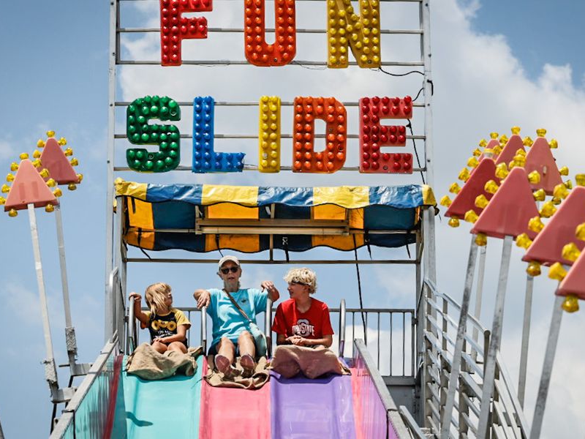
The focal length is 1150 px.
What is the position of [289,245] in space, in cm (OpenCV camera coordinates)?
(-5, 37, 1641)

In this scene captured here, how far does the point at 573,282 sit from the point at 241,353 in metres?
5.53

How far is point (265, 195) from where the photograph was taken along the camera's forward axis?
14640 millimetres

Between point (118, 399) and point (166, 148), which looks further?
point (166, 148)

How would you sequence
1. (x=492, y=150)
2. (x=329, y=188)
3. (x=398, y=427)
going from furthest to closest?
(x=329, y=188) > (x=492, y=150) > (x=398, y=427)

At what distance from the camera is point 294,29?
16.7 meters

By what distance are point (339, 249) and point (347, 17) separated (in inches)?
135

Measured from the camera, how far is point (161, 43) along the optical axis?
55.0 ft

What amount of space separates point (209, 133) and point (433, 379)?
15.5ft

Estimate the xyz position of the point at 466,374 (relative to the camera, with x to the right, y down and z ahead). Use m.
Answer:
(1.87, 1.65, 12.28)

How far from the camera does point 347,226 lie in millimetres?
15610

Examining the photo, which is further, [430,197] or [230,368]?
[430,197]

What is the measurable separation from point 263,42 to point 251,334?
552 centimetres

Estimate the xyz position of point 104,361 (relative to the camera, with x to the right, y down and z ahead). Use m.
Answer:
(-1.87, 1.41, 11.40)

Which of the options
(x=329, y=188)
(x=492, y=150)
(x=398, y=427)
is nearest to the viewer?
(x=398, y=427)

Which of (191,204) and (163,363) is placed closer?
(163,363)

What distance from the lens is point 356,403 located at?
1205 centimetres

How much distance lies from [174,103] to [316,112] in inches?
79.9

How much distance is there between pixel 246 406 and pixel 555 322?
15.0 ft

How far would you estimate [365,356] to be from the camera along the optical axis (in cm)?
1198

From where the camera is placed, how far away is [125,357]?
13021 millimetres

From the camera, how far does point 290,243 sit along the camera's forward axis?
1637 centimetres

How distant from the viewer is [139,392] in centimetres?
1231
